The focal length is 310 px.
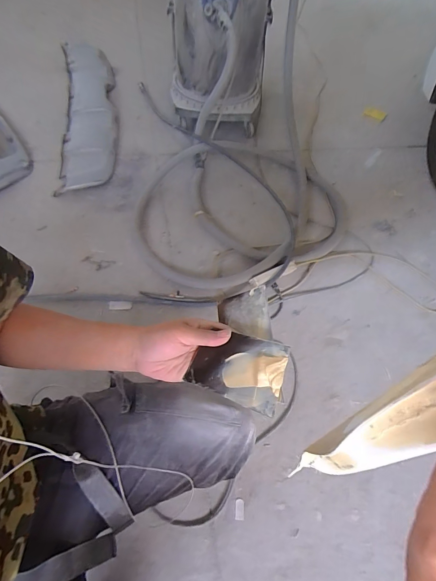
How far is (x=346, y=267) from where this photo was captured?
104.9cm

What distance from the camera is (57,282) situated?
0.964 m

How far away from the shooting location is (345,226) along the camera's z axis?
116.4cm

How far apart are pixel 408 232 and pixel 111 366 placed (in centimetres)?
116.6

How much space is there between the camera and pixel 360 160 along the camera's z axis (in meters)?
1.359

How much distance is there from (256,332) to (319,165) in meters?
1.132

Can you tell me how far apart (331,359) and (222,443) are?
18.31 inches

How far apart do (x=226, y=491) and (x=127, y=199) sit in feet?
3.262

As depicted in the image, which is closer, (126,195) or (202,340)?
(202,340)

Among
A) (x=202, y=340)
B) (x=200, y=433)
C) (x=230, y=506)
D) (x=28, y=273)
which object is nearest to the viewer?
(x=202, y=340)

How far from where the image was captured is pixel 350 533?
0.701 meters

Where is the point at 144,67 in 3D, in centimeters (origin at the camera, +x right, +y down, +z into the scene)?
(-36.8, -111.3, 155.6)

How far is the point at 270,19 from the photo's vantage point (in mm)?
1200

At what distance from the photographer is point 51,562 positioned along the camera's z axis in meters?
0.386

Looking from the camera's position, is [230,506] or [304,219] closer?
[230,506]

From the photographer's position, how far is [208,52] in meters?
1.262

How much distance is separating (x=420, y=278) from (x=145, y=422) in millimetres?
985

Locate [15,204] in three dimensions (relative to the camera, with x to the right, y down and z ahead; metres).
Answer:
(-0.711, -0.303, 1.096)

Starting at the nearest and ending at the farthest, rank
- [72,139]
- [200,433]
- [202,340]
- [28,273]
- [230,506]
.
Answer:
[202,340] → [28,273] → [200,433] → [230,506] → [72,139]

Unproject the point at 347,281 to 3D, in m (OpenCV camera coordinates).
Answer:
(0.423, -0.028, 1.024)

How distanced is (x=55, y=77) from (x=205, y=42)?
2.830 ft

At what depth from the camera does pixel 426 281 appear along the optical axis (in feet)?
3.397

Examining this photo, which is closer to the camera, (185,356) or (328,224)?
(185,356)
